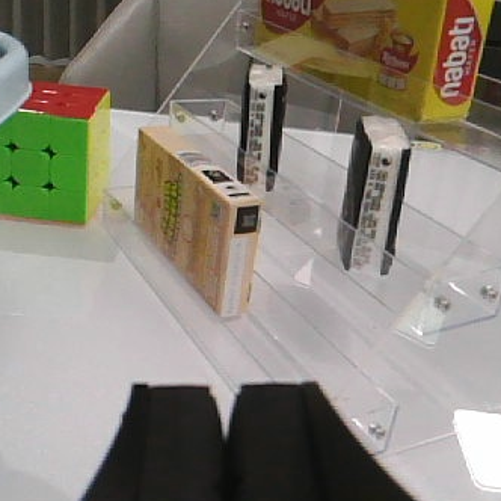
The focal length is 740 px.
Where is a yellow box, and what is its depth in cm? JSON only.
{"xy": [381, 18], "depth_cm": 44.4}
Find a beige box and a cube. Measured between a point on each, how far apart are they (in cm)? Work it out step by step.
Beige box: at (199, 216), depth ≈ 49.0 cm
Cube: at (44, 151), depth ≈ 57.2 cm
Difference in the image plane ≈ 13.2 cm
Depth difference = 57.2 - 49.0 = 8.2 cm
Total distance = sqrt(difference in the image plane^2 + depth difference^2) = sqrt(13.2^2 + 8.2^2) = 15.5 cm
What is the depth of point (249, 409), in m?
0.105
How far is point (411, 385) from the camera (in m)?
0.449
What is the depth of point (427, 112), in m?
0.431
